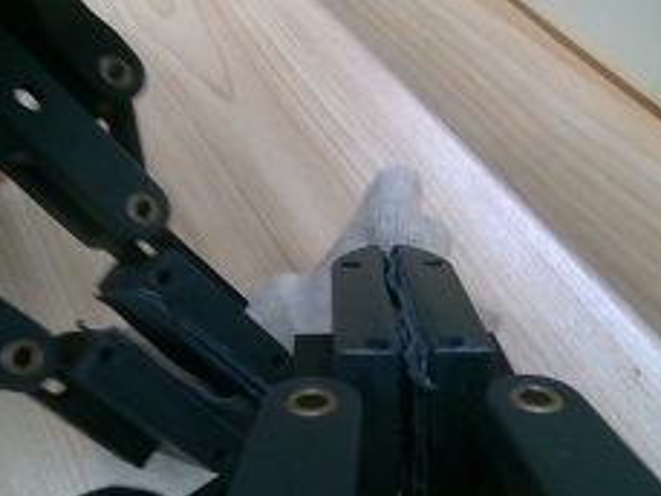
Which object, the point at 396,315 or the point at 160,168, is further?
the point at 160,168

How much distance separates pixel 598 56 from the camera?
17.0 centimetres

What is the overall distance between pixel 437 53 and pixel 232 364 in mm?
129

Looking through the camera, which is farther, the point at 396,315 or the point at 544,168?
the point at 544,168

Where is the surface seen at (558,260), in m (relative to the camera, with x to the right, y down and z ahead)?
(0.056, 0.003, 0.155)

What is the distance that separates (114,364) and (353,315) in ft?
0.117

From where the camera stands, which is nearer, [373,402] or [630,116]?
[373,402]

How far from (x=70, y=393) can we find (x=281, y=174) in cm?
10.5

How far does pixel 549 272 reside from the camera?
0.505ft

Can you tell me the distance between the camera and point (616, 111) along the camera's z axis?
0.560 feet

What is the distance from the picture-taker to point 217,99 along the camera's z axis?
200 mm

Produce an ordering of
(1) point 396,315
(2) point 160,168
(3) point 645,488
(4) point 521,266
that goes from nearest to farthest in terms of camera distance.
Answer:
1. (3) point 645,488
2. (1) point 396,315
3. (4) point 521,266
4. (2) point 160,168

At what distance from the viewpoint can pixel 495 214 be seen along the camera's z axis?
16.4cm

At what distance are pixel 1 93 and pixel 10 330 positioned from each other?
0.031 m

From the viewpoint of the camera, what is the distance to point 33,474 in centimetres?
15.6

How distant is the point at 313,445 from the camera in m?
0.057

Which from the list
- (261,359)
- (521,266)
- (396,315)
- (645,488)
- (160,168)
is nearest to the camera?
(645,488)

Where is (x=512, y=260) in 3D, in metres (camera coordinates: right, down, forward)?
(0.046, 0.003, 0.157)

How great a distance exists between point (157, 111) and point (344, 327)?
0.150 m

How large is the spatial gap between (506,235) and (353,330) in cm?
9.7

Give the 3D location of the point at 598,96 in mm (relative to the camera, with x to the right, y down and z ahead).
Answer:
(74, -42, 173)

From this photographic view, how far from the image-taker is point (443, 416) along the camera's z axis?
2.72 inches

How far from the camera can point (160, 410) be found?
0.304 feet
